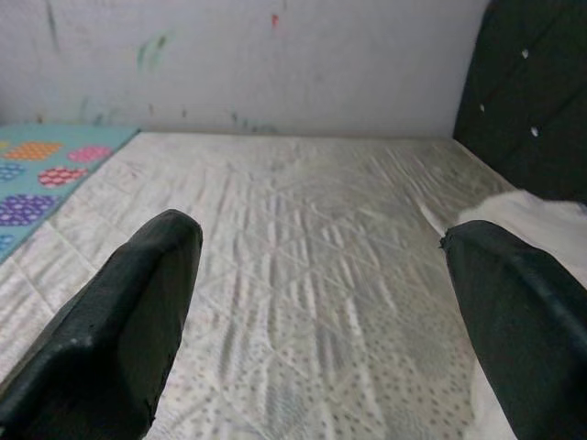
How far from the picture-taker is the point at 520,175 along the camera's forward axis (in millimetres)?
1072

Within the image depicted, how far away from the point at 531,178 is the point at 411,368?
2.504ft

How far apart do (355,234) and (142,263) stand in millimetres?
796

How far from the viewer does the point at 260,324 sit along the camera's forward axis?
1.985 feet

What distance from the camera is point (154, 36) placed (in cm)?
125.3

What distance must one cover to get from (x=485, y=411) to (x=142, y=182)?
926 millimetres

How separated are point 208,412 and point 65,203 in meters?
0.696

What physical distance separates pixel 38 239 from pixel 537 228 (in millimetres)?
969

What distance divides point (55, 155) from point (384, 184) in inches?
39.56

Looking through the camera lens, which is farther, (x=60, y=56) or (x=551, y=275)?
(x=60, y=56)

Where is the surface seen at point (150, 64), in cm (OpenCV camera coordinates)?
(-49.3, -54.0, 129.6)

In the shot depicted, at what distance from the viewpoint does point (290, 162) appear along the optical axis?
3.872ft

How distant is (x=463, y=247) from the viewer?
0.311ft

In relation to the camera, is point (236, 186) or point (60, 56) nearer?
point (236, 186)

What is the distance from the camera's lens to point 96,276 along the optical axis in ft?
0.221

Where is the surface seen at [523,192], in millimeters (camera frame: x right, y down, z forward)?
(485, -57, 776)

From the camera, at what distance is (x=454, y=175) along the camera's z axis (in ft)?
3.752

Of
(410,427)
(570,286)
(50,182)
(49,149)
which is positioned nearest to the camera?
(570,286)

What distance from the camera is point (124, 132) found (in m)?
1.332

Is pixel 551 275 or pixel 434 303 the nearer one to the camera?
pixel 551 275

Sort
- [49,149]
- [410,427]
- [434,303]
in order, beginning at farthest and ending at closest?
[49,149]
[434,303]
[410,427]

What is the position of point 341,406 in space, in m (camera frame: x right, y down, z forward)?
(0.066, 0.248, 0.492)

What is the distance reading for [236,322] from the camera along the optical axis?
60.7 centimetres
